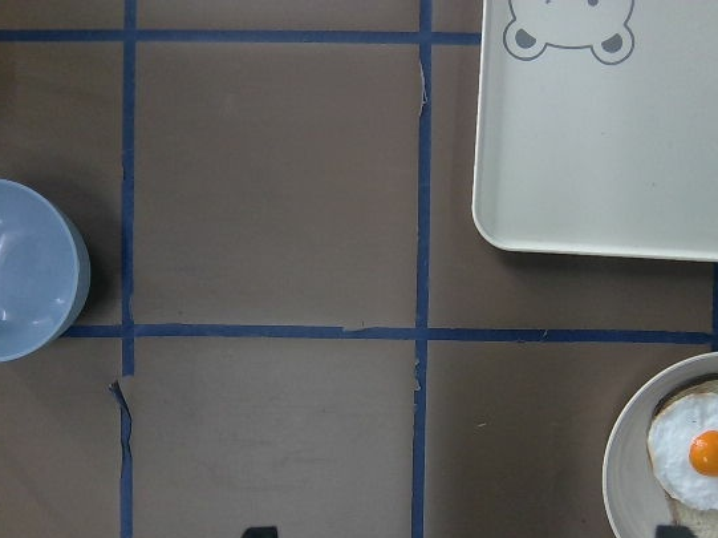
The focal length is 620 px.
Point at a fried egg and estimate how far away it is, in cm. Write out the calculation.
Position in the image: (706, 439)
Edge pixels: (707, 393), (707, 509)
Apparent span = 509 - 393 = 116 px
Real span ≈ 8.9 cm
Depth = focal length × real span / apparent span = 620 × 8.9 / 116 = 47.6 cm
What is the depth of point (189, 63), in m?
0.499
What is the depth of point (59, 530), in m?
0.510
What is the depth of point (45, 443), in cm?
50.8
